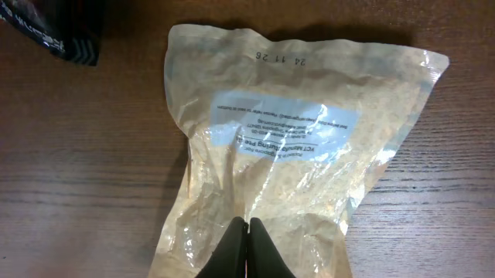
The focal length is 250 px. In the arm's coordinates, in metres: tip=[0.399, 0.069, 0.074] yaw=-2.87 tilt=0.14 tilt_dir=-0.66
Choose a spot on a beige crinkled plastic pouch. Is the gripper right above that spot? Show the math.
Beige crinkled plastic pouch: at (310, 208)
Going straight down, the gripper lands at: (253, 170)
Offset right in the picture ≈ 0.037 m
Offset up in the picture ≈ -0.029 m
Picture right, in the arm's axes = (cos(yaw), sin(yaw)) = (cos(-2.87), sin(-2.87)) = (-0.963, -0.268)
Picture up, in the arm's axes = (-sin(yaw), cos(yaw)) = (0.268, -0.963)
Move = offset right × picture right + offset up × picture up = 0.037 × (-0.963, -0.268) + (-0.029) × (0.268, -0.963) = (-0.043, 0.018) m
New position = tip + move = (0.399, 0.069) + (-0.043, 0.018) = (0.356, 0.087) m
Distance to move = √((-0.043)² + 0.018²) = 0.047 m
Lined up (within 0.02 m)? 0.047 ≥ 0.02, so no
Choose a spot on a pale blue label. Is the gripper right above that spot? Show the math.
Pale blue label: at (285, 133)
Going straight down, the gripper lands at: (253, 170)
Offset right in the picture ≈ 0.017 m
Offset up in the picture ≈ 0.022 m
Picture right, in the arm's axes = (cos(yaw), sin(yaw)) = (cos(-2.87), sin(-2.87)) = (-0.963, -0.268)
Picture up, in the arm's axes = (-sin(yaw), cos(yaw)) = (0.268, -0.963)
Move = offset right × picture right + offset up × picture up = 0.017 × (-0.963, -0.268) + 0.022 × (0.268, -0.963) = (-0.010, -0.026) m
New position = tip + move = (0.399, 0.069) + (-0.010, -0.026) = (0.389, 0.043) m
Distance to move = √((-0.010)² + (-0.026)²) = 0.028 m
Lined up (within 0.02 m)? 0.028 ≥ 0.02, so no
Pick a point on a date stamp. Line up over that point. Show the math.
Date stamp: at (282, 57)
Going straight down, the gripper lands at: (253, 170)
Offset right in the picture ≈ 0.014 m
Offset up in the picture ≈ 0.062 m
Picture right, in the arm's axes = (cos(yaw), sin(yaw)) = (cos(-2.87), sin(-2.87)) = (-0.963, -0.268)
Picture up, in the arm's axes = (-sin(yaw), cos(yaw)) = (0.268, -0.963)
Move = offset right × picture right + offset up × picture up = 0.014 × (-0.963, -0.268) + 0.062 × (0.268, -0.963) = (0.003, -0.063) m
New position = tip + move = (0.399, 0.069) + (0.003, -0.063) = (0.402, 0.006) m
Distance to move = √(0.003² + (-0.063)²) = 0.063 m
Already lined up (within 0.02 m)? 0.063 ≥ 0.02, so no
